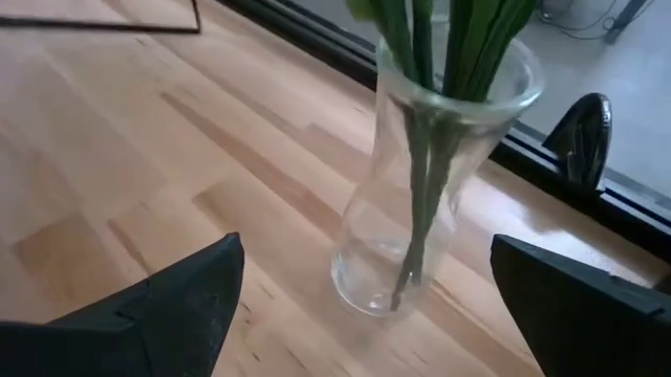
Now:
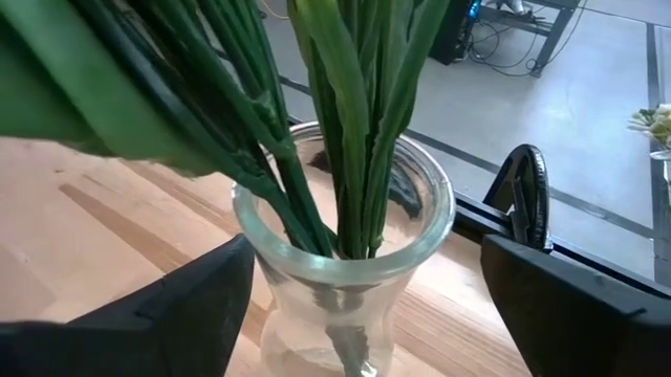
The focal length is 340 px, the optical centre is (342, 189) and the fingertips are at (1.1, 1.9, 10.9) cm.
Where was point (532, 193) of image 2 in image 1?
[592, 139]
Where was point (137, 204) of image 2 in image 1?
[226, 115]
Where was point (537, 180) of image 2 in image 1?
[601, 126]
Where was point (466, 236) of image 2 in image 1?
[519, 174]
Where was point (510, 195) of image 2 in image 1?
[569, 140]
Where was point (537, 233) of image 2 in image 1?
[591, 175]
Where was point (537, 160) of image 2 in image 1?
[604, 108]
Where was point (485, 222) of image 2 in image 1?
[542, 162]
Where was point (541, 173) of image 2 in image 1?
[606, 120]
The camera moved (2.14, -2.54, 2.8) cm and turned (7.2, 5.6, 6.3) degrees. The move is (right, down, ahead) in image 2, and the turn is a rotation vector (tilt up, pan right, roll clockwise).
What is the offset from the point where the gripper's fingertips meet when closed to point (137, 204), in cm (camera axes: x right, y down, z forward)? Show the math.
Same point in image 1: (226, 115)
Lens distortion: small
Corrected for the turn = (226, 115) rotated by (-7.2, -5.6, -6.3) degrees = (185, 172)
Shift in x = 185 - 137 = 48 px
Pixels from centre = 185 - 342 = -157 px
Depth = (focal length × move right - pixels from centre × move ahead) / shift = (340 × 2.14 - (-157) × 2.8) / 48 = (727.6 - (-439.6)) / 48 = 1167.2 / 48 = 24.3 cm
Right of the camera = (x - centre x) × depth / focal length = (137 - 342) × 24.3 / 340 = -14.7 cm
Down from the camera = (y - centre y) × depth / focal length = (204 - 189) × 24.3 / 340 = 1.1 cm
From the fingertips = (right, down, depth) - fingertips = (-14.7, 1.1, 24.3) - (1.1, 1.9, 10.9) = (-15.8, -0.8, 13.4) cm
If I closed now, would that point be between the fingertips? no
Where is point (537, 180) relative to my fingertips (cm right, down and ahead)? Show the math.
Same point in image 1: (601, 126)
Lens distortion: small
Corrected for the turn = (601, 126) rotated by (-7.2, -5.6, -6.3) degrees = (542, 148)
Shift in y = 148 - 180 = -32 px
Pixels from centre = 148 - 189 = -41 px
Depth = (focal length × move down - pixels from centre × move ahead) / shift = (340 × (-2.54) - (-41) × 2.8) / (-32) = (-863.6 - (-114.8)) / (-32) = -748.8 / (-32) = 23.4 cm
Right of the camera = (x - centre x) × depth / focal length = (537 - 342) × 23.4 / 340 = 13.4 cm
Down from the camera = (y - centre y) × depth / focal length = (180 - 189) × 23.4 / 340 = -0.6 cm
From the fingertips = (right, down, depth) - fingertips = (13.4, -0.6, 23.4) - (1.1, 1.9, 10.9) = (12.3, -2.5, 12.5) cm
If I closed now, would that point be between the fingertips? no
